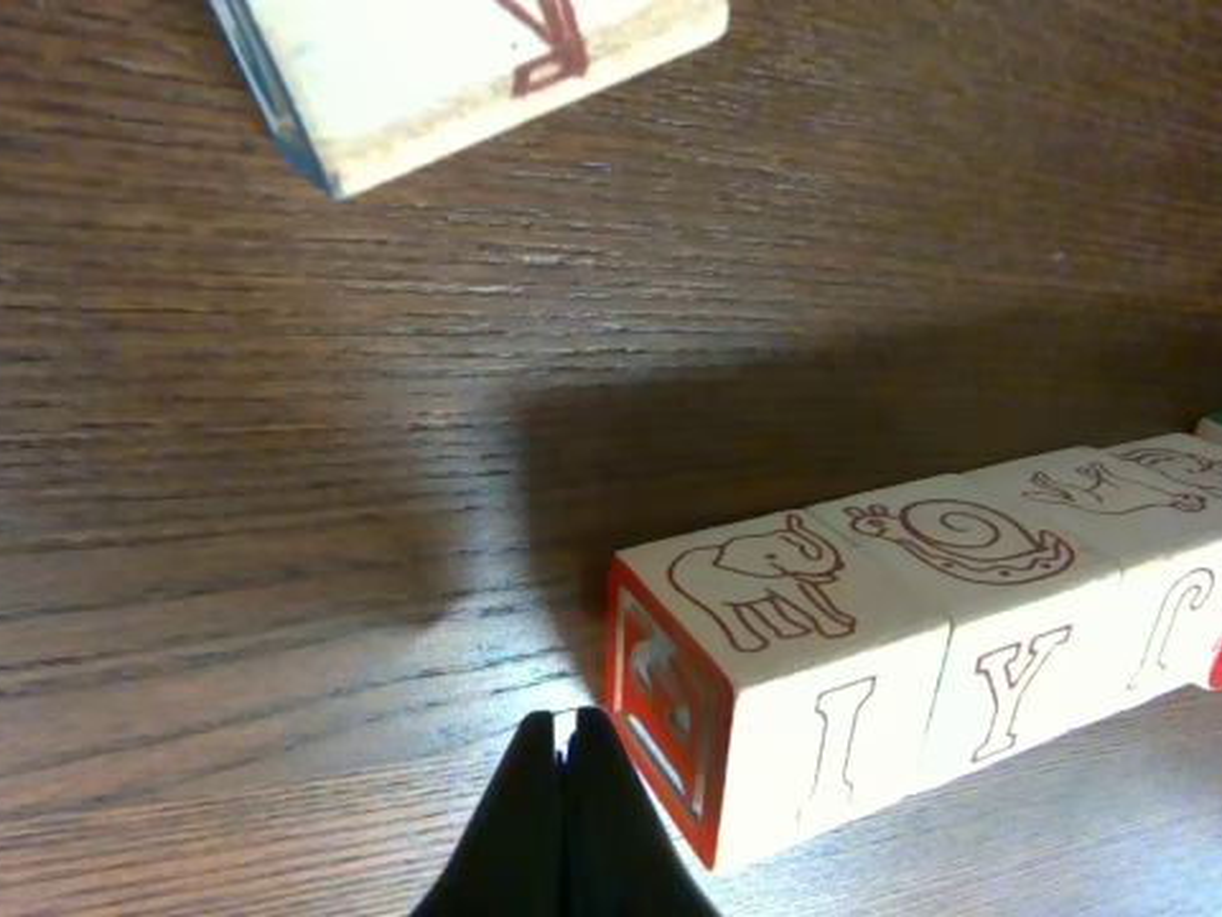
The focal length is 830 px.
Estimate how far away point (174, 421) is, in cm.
8.2
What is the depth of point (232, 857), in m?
0.10
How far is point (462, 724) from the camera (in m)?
0.11
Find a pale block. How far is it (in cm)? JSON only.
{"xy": [777, 645], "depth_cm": 9.1}
